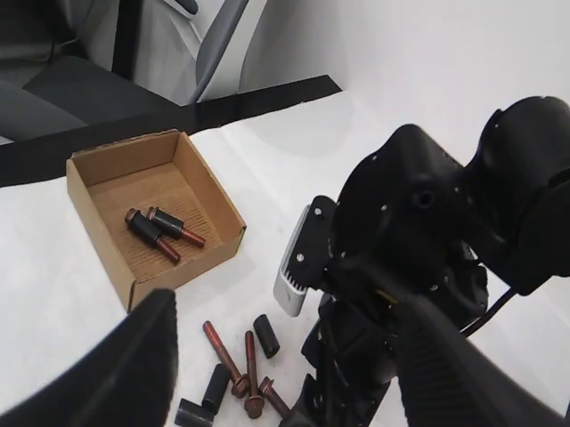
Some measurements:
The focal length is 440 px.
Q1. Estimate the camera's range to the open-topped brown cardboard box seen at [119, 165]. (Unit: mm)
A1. ~478 millimetres

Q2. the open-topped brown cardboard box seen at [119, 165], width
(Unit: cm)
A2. ~13.8 centimetres

